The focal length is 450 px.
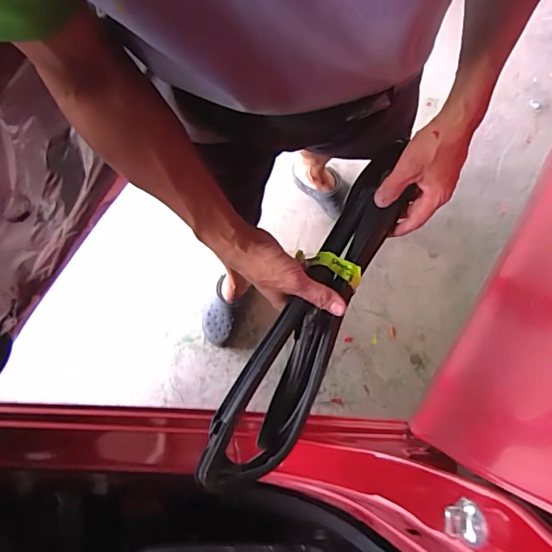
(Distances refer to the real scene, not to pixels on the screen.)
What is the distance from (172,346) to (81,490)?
1.501ft

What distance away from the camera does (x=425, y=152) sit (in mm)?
495

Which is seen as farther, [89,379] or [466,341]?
[89,379]

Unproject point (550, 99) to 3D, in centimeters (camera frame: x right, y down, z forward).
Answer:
(83.1, -53.3, 137.3)

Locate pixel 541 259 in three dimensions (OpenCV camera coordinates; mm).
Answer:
(465, -29, 797)

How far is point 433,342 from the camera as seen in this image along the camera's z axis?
1272mm

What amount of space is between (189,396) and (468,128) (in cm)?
103.1

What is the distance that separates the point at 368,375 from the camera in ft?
4.187

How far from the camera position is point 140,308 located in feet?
4.139

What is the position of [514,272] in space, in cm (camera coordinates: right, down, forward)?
(43.1, -0.6, 82.2)

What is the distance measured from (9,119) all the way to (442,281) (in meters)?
1.108

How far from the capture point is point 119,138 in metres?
0.423

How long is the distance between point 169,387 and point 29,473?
0.425m

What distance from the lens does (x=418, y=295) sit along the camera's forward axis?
1291mm

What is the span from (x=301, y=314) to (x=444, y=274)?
91.3 cm

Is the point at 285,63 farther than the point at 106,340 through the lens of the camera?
No

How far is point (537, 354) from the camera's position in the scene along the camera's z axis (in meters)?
0.738

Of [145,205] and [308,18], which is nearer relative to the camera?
[308,18]

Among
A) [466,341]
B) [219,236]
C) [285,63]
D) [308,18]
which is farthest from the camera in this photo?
[466,341]

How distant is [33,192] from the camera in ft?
2.309

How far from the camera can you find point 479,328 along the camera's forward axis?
32.31 inches

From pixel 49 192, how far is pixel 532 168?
1275 mm

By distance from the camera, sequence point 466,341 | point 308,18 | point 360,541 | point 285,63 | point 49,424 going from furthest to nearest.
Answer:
point 49,424 > point 466,341 > point 360,541 > point 285,63 > point 308,18
